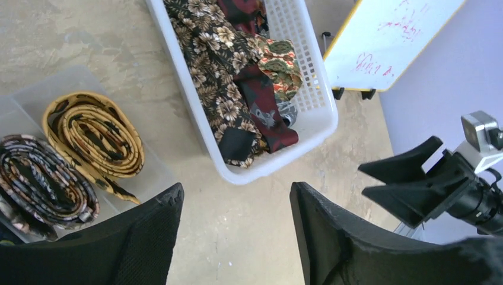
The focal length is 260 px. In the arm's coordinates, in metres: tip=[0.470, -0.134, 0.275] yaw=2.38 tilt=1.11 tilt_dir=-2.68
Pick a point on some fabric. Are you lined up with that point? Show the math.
Fabric: pixel (89, 130)
Where the gripper would land if it went straight down: (144, 188)
Gap right in the picture ≈ -0.073 m
Gap up in the picture ≈ 0.062 m
Picture right, in the arm's axes = (cos(yaw), sin(yaw)) = (cos(2.38), sin(2.38)) = (-0.724, 0.690)
Picture up, in the arm's axes = (-sin(yaw), cos(yaw)) = (-0.690, -0.724)
Move = gap right × picture right + gap up × picture up = -0.073 × (-0.724, 0.690) + 0.062 × (-0.690, -0.724) = (0.010, -0.095) m
Target = tip + move = (0.470, -0.134) + (0.010, -0.095) = (0.480, -0.229) m
Distance to move = √(0.010² + (-0.095)²) = 0.096 m
Lined up (within 0.02 m)? 0.096 ≥ 0.02, so no
